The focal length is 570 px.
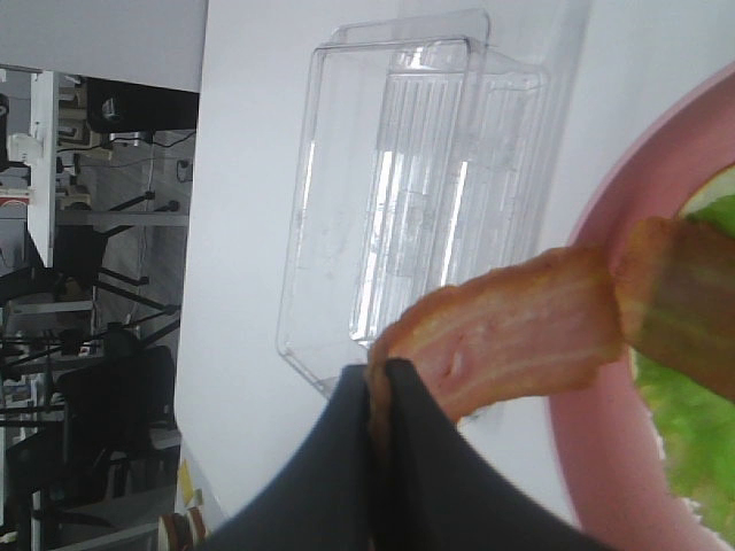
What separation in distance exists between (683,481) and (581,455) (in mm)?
39

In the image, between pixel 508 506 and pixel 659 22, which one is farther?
pixel 659 22

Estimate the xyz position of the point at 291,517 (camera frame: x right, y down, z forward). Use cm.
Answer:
(-0.9, 3.1, 6.7)

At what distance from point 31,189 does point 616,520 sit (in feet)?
7.806

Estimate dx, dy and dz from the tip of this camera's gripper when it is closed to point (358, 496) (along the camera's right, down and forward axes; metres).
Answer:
(-0.001, -0.001, -0.048)

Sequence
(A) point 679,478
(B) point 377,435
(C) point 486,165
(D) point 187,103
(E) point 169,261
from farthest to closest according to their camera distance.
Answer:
(E) point 169,261
(D) point 187,103
(C) point 486,165
(A) point 679,478
(B) point 377,435

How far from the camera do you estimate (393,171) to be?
0.343 m

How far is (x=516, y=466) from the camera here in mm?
265

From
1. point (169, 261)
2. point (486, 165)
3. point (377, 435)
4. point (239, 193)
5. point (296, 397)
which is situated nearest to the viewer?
point (377, 435)

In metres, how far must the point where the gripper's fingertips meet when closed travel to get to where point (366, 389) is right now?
0.019

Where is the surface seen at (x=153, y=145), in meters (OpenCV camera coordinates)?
(-1.339, -0.682, 3.597)

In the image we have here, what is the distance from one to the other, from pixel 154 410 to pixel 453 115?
2027mm

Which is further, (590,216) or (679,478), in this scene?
(590,216)

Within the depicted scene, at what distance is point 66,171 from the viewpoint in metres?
4.868

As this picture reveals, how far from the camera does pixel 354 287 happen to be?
0.373 metres

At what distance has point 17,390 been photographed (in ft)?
12.134

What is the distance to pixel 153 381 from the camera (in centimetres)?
202.3

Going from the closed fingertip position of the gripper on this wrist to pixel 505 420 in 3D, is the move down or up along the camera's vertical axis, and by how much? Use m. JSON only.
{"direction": "down", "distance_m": 0.047}

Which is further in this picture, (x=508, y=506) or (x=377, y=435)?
(x=377, y=435)

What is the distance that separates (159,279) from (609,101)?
3467mm

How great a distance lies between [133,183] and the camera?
388.9cm

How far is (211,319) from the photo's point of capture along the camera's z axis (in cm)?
60.5

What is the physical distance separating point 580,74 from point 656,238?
90mm

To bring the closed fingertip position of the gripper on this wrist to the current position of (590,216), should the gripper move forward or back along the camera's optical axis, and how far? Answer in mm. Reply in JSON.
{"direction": "forward", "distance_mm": 81}

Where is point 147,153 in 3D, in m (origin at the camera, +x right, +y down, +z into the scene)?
(-1.401, -0.644, 3.666)

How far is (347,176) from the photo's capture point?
0.381 metres

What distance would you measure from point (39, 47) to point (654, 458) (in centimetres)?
60.0
